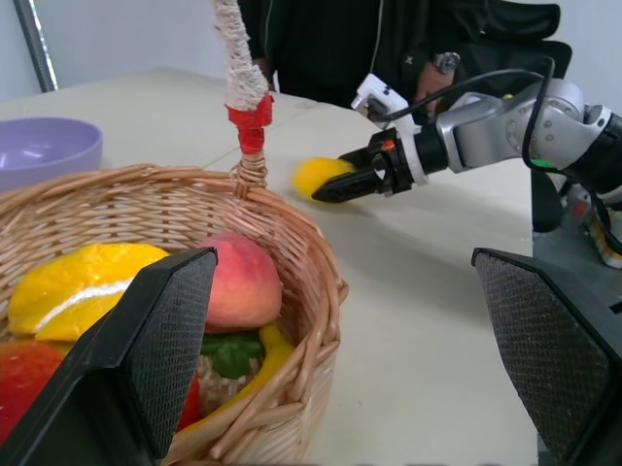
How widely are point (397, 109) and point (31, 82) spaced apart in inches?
35.70

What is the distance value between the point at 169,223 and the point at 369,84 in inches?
8.94

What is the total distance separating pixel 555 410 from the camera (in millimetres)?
70

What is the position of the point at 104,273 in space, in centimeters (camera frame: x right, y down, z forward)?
(-11.9, 2.3, 22.0)

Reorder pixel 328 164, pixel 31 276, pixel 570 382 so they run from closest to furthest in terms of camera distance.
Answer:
pixel 570 382 < pixel 31 276 < pixel 328 164

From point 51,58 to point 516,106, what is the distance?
102.1 cm

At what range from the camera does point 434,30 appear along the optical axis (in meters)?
0.90

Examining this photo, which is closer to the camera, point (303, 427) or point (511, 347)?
point (511, 347)

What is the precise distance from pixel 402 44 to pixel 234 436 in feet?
3.09

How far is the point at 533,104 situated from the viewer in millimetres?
308

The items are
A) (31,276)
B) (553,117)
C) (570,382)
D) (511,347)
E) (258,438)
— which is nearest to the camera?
(570,382)

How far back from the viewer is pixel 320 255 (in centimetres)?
20.0

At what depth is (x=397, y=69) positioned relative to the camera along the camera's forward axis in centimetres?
89.8

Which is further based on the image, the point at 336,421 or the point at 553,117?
the point at 553,117

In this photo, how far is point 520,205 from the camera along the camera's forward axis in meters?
0.48

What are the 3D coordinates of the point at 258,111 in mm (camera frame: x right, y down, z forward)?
(-29, -67, 208)

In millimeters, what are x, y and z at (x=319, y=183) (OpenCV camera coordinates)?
(9, -55, 415)

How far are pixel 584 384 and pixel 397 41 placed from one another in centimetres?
95.0

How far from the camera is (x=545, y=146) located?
0.31m

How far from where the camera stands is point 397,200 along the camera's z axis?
45.5 centimetres

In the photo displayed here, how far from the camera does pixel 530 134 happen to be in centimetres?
31.0

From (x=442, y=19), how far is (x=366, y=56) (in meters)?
0.20

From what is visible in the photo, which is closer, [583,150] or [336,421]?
[336,421]
